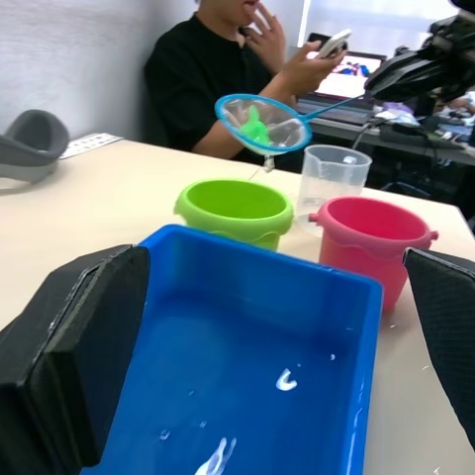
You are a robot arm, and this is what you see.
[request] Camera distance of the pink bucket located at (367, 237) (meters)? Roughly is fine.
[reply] 0.36 m.
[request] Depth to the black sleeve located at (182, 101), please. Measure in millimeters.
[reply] It's about 927 mm away.
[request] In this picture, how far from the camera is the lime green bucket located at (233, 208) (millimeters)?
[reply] Approximately 465 mm.
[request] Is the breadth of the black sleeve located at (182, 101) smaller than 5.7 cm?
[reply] No.
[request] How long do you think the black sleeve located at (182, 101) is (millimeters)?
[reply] I make the black sleeve located at (182, 101) about 246 mm.
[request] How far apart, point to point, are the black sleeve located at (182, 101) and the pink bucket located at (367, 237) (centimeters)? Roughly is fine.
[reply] The distance is about 71 cm.
